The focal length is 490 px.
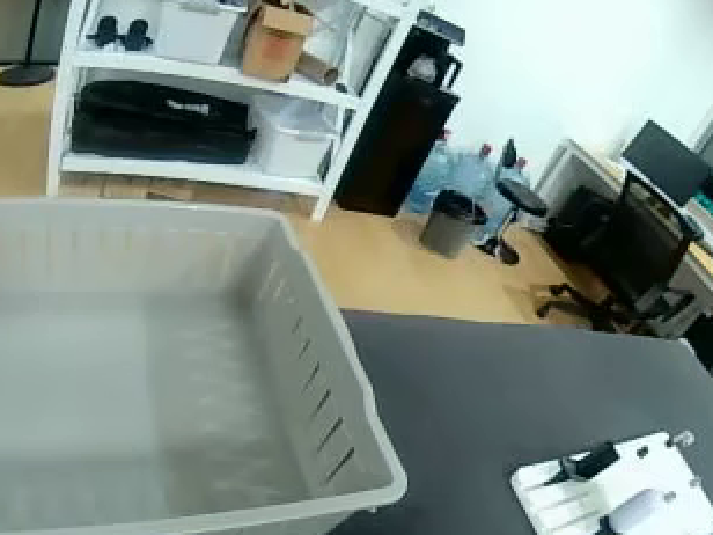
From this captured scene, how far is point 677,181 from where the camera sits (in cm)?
244.2

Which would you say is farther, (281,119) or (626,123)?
(626,123)

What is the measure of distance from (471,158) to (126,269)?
7.756 ft

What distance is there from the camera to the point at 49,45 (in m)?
2.319

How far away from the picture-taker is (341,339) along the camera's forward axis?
0.909 ft

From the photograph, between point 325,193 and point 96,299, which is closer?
point 96,299

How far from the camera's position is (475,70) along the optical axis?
2.344 m

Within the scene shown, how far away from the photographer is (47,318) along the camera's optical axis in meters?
0.307

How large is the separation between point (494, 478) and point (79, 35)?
1773 mm

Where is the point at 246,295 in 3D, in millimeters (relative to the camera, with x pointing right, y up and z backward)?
(-89, -21, -389)

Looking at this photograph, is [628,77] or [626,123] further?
[626,123]

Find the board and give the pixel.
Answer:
[635, 494]

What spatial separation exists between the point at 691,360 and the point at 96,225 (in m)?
0.931

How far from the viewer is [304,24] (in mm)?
1492

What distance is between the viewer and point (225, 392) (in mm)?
321

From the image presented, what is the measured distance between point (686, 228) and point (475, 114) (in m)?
1.260

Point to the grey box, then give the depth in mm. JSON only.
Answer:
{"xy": [77, 385], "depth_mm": 277}

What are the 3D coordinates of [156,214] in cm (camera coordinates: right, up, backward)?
(-14.5, 4.4, -33.5)

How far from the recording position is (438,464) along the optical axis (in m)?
0.331
